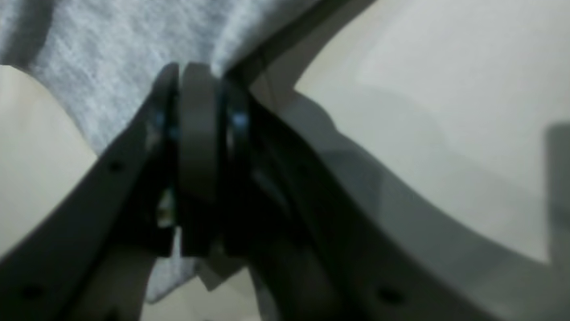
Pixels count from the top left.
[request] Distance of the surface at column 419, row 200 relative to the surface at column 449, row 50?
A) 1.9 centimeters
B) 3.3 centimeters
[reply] B)
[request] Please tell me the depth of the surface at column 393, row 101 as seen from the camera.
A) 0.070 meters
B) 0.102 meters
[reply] B)
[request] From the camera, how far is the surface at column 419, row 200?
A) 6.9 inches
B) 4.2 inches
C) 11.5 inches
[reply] B)
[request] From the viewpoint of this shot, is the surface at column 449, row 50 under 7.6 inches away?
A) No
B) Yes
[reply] B)
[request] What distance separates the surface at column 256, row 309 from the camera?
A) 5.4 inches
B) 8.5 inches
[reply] A)
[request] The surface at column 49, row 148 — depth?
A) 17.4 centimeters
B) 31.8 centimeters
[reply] A)
